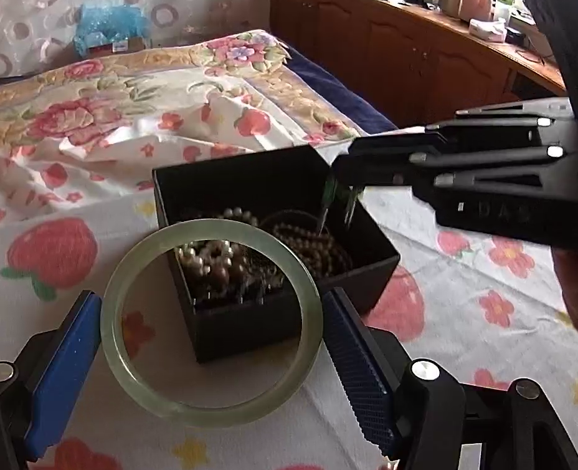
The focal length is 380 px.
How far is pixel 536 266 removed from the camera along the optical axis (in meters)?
0.318

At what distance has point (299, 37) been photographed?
1.936 m

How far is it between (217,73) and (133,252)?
118.5cm

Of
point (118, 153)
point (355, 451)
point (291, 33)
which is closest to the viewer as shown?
point (355, 451)

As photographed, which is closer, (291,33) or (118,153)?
(118,153)

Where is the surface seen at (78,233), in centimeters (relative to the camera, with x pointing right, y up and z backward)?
(-16.7, -0.1, -27.3)

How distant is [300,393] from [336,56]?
1.848m

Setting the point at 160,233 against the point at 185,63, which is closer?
the point at 160,233

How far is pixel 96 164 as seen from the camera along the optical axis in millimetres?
726

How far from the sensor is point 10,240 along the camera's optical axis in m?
0.253

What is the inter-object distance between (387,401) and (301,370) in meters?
0.045

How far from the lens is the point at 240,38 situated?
1.302 meters

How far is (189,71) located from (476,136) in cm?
116.2

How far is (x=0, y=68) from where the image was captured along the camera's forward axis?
54.22 inches

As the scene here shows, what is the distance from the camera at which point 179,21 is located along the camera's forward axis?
5.802 ft

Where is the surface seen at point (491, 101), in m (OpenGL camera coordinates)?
(0.752, 0.446, -1.188)

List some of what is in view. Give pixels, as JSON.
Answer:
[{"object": "pale green jade bangle", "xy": [210, 321]}, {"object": "black jewelry box", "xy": [364, 265]}]

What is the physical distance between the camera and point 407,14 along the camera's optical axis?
1.325 meters
